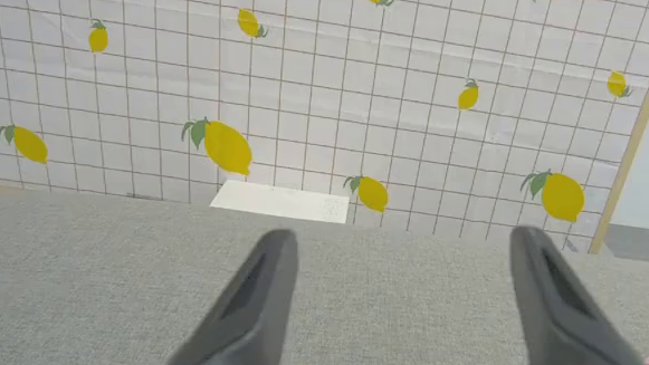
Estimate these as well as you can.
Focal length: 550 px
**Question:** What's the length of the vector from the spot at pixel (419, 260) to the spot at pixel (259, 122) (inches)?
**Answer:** 22.7 inches.

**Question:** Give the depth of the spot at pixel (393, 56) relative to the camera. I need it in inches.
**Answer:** 34.2 inches.

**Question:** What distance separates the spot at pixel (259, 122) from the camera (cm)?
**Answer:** 94.0 centimetres.

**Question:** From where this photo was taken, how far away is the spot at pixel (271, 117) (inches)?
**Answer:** 36.7 inches.

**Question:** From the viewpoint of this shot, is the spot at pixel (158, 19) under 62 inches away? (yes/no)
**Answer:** Yes.

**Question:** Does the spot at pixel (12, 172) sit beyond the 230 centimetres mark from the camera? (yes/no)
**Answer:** No.

